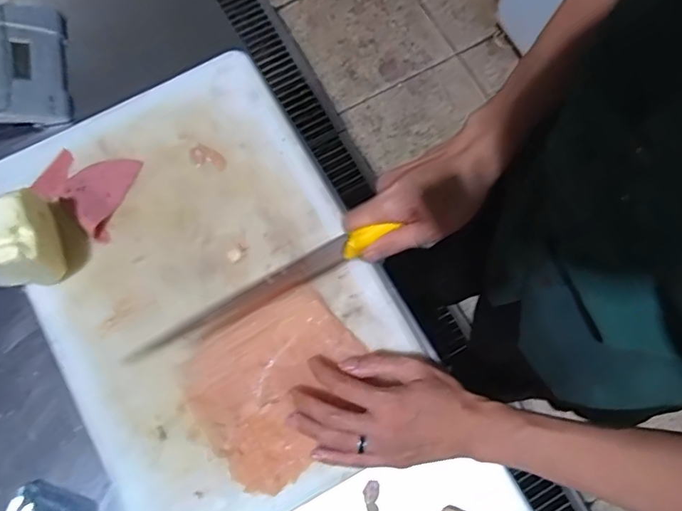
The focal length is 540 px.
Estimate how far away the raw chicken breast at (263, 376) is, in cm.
48.9
